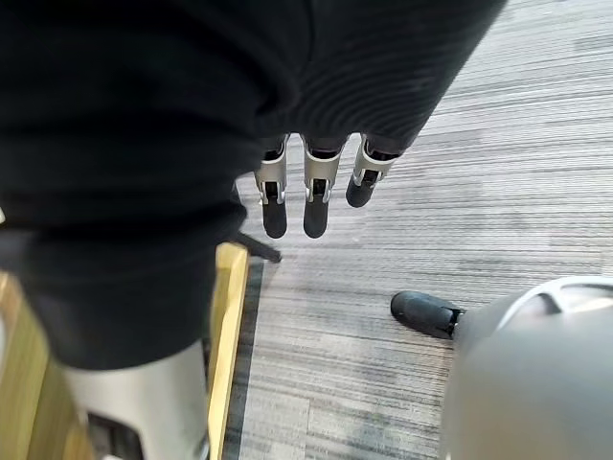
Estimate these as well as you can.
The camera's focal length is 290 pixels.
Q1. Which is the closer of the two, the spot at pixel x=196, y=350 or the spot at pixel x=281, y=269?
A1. the spot at pixel x=196, y=350

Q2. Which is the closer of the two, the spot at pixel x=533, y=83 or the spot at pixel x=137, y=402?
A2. the spot at pixel x=137, y=402

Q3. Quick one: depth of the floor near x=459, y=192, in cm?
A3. 53 cm

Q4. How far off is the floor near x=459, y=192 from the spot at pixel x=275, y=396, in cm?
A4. 52 cm

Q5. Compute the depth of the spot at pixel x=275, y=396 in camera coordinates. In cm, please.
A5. 57 cm

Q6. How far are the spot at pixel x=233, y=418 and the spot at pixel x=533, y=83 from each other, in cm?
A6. 86 cm

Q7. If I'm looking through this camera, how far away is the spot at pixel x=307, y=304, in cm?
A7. 59 cm

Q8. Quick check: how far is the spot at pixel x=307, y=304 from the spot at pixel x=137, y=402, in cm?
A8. 54 cm

